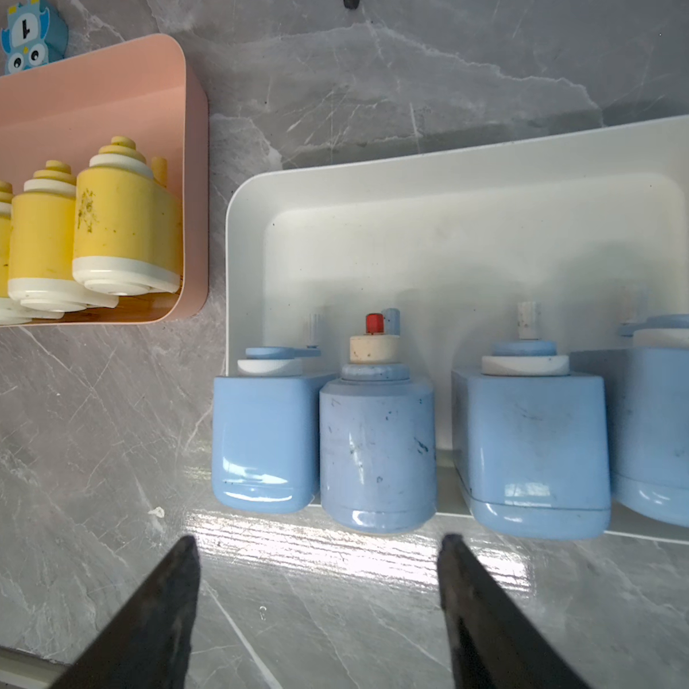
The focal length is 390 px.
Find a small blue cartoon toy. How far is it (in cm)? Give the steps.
Pixel: (34, 34)
Edges: (1, 41), (65, 24)
Span in the image = sqrt((65 - 1)^2 + (41 - 24)^2) = 66 px
True span: about 5.8 cm
Distance = focal length * true span / span in the image = 390 * 5.8 / 66 = 34.3 cm
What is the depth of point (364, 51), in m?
0.269
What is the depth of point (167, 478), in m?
0.295
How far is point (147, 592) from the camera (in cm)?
7.5
